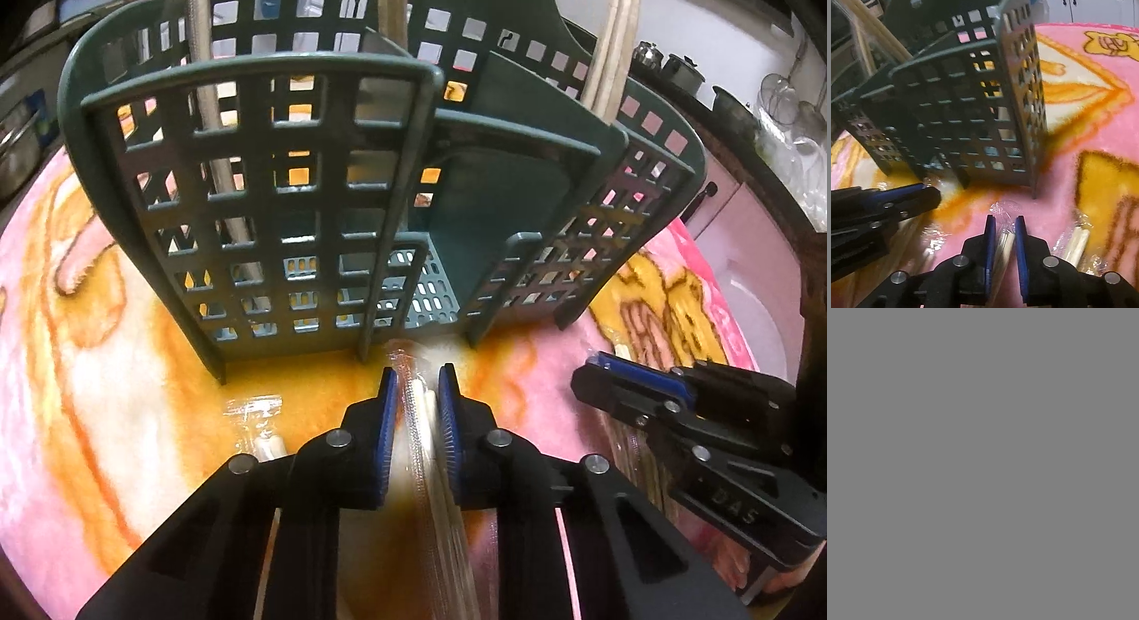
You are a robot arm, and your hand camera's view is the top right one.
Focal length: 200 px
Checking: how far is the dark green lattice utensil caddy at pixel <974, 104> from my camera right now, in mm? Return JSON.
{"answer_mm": 98}

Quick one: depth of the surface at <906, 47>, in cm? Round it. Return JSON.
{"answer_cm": 16}

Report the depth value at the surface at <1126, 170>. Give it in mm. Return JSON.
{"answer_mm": 125}

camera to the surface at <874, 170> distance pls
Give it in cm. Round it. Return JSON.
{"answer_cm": 23}

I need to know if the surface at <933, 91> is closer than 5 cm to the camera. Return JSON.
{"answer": false}

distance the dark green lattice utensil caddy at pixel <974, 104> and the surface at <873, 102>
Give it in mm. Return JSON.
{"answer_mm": 77}

